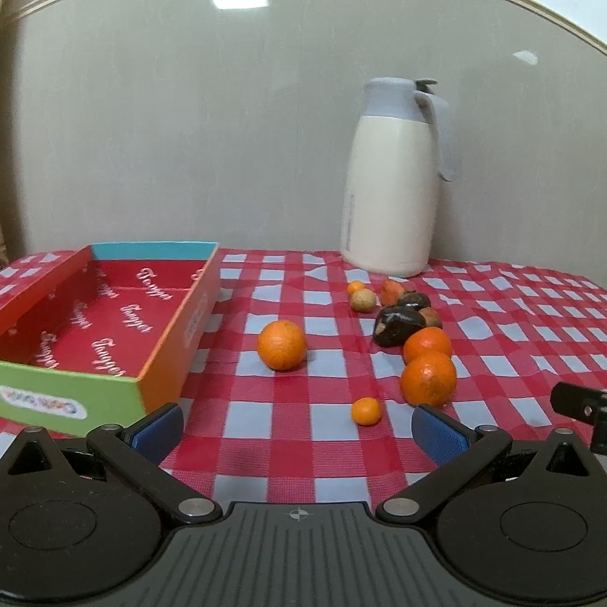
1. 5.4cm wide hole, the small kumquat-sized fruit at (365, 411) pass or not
Yep.
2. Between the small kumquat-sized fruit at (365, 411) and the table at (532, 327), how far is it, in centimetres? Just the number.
27.8
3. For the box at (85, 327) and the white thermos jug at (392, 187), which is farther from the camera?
white thermos jug
